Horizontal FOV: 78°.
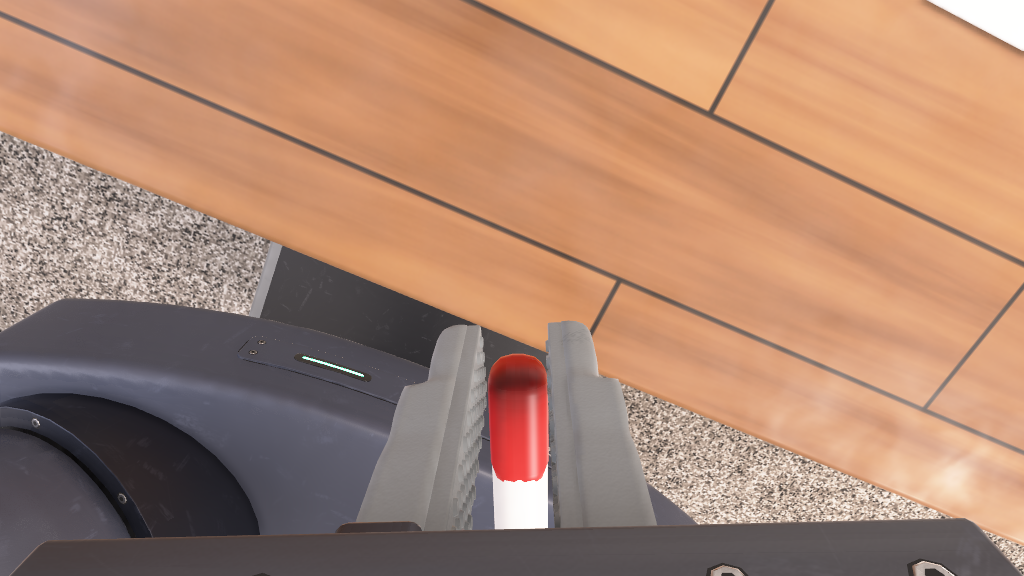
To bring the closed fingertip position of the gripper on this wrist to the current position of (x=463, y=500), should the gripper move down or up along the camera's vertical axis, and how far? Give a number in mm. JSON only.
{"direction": "down", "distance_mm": 19}

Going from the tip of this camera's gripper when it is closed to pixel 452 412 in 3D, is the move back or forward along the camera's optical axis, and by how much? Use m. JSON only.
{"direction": "back", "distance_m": 0.041}

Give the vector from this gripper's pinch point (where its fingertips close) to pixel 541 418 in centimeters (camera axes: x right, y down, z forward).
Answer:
(0.7, 1.7, 0.7)

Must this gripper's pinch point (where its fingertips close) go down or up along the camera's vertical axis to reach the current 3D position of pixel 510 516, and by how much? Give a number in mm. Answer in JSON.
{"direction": "down", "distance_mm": 48}

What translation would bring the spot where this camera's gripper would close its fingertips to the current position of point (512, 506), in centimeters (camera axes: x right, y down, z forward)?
(-0.1, 4.4, 1.6)

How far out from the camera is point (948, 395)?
0.306 meters

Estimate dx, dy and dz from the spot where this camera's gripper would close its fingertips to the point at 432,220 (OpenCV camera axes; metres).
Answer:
(-0.036, -0.048, 0.117)

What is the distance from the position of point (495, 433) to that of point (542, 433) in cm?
1.3

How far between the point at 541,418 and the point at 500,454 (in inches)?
0.62

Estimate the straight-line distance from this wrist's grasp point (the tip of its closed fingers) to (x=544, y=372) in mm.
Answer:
11

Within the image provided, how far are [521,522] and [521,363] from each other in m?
0.049

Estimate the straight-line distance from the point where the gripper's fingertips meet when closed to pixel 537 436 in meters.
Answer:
0.024

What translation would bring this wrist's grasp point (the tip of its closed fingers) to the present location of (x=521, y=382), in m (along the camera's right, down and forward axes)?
(0.001, 0.007, 0.002)

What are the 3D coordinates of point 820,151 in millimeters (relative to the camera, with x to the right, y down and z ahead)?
(129, -57, 265)

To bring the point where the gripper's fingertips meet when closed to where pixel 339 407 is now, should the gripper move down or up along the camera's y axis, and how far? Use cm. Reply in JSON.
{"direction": "down", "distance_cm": 4.3}

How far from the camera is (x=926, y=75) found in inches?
9.94

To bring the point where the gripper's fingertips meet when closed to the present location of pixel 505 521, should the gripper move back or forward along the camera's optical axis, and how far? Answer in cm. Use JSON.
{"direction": "forward", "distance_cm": 1.9}

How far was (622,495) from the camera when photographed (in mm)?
97

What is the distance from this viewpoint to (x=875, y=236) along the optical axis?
0.911 feet

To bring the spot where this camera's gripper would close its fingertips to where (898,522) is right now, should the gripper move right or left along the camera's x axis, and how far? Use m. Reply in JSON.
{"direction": "right", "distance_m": 0.043}
